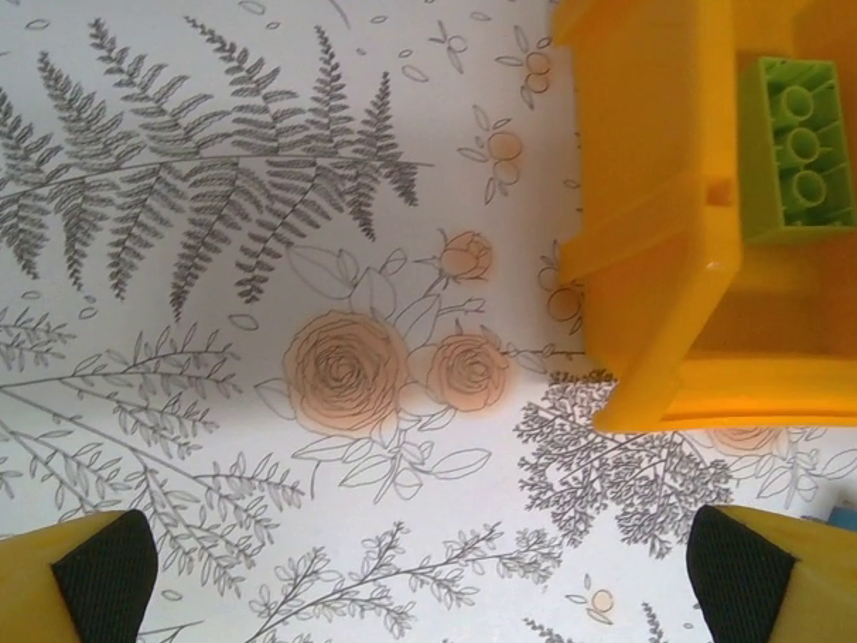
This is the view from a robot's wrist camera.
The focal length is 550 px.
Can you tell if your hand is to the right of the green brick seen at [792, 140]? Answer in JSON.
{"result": false}

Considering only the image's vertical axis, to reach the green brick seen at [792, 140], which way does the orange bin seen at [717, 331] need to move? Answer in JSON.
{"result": "up"}

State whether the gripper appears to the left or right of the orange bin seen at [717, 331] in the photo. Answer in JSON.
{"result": "left"}

